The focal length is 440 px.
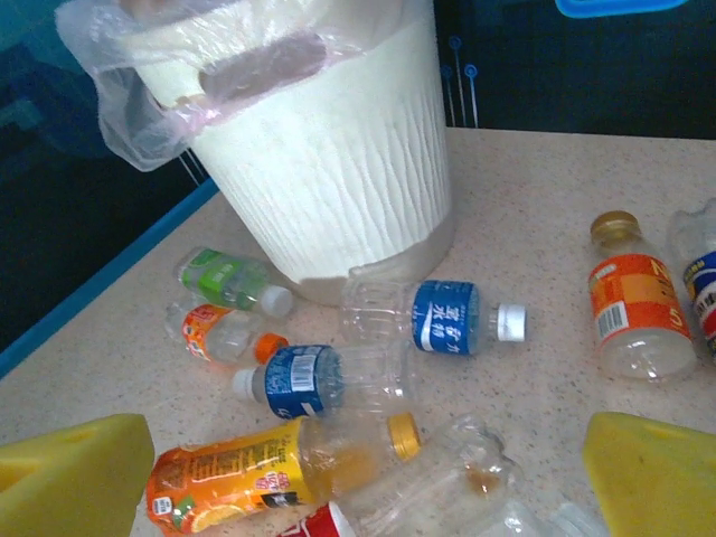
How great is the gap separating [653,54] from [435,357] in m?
0.41

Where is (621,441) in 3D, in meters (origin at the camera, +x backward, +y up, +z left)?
(-0.081, -0.031, -0.049)

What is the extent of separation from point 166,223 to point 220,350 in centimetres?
41.9

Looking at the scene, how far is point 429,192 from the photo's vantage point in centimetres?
41.2

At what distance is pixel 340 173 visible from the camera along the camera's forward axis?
347mm

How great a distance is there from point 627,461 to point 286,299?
0.41 metres

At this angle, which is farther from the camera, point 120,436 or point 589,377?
point 589,377

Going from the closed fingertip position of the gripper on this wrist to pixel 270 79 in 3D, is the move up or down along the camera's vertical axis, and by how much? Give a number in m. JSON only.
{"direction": "up", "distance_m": 0.163}

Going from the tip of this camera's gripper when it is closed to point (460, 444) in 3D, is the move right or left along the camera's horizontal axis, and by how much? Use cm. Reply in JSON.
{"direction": "right", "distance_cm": 6.5}

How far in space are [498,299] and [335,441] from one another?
207 mm

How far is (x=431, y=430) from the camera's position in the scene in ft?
1.16

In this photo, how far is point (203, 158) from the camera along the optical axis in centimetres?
36.3

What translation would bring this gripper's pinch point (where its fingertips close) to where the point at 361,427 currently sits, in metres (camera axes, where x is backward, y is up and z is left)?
(-0.230, -0.080, 0.000)

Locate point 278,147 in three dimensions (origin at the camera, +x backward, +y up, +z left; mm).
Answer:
(-323, 93, 60)

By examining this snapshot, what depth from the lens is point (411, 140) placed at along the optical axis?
0.36 meters

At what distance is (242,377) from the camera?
38.6 cm

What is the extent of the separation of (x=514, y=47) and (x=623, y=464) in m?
0.58

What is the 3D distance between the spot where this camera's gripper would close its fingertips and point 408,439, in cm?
23.2

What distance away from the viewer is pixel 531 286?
42.2cm

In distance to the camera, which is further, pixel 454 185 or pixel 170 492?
pixel 454 185

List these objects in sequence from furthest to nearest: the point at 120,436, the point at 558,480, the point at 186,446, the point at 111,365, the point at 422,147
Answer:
1. the point at 111,365
2. the point at 422,147
3. the point at 186,446
4. the point at 558,480
5. the point at 120,436

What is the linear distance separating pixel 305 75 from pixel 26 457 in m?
0.27

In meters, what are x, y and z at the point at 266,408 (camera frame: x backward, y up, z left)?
(-0.412, -0.128, 0.087)

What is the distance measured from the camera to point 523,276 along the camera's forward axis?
1.423 ft

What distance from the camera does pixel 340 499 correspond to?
0.31 m

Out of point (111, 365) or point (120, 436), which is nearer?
point (120, 436)

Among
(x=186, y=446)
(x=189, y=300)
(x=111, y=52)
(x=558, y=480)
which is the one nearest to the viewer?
(x=111, y=52)
